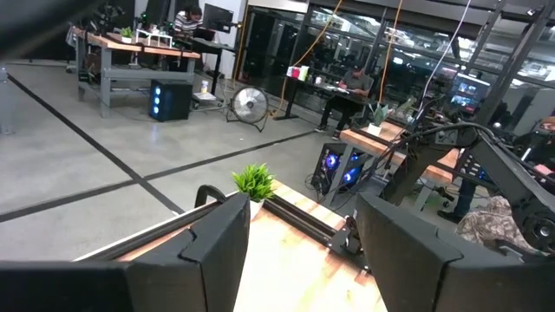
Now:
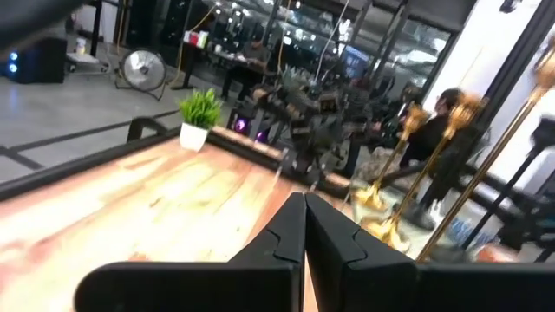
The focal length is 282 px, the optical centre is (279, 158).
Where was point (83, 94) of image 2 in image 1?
[201, 127]
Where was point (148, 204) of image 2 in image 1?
hidden
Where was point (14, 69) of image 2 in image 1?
[156, 111]
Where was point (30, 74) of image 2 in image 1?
[166, 113]
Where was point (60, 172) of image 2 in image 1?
[124, 250]
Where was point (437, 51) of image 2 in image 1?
out of view
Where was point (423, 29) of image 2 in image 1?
out of view
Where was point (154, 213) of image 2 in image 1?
hidden
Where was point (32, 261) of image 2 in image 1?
out of view
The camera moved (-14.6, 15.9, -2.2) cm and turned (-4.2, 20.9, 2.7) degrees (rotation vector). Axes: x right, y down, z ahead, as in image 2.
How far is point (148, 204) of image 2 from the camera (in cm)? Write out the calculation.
In image 1: hidden, so can't triangulate
Estimated depth ≈ 51.9 cm
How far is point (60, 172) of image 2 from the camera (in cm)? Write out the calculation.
In image 1: (124, 250)
Lens distortion: small
With the camera's turn undone = (124, 250) rotated by (4.2, -20.9, -2.7) degrees = (-39, 267)
Shift in x = -39 − 60 = -99 px
Pixels from centre = -39 − 279 = -318 px
Depth = (focal length × move right − pixels from centre × move ahead) / shift = (282 × (-14.6) − (-318) × (-2.2)) / (-99) = (-4117.2 − 699.6) / (-99) = -4816.8 / (-99) = 48.7 cm
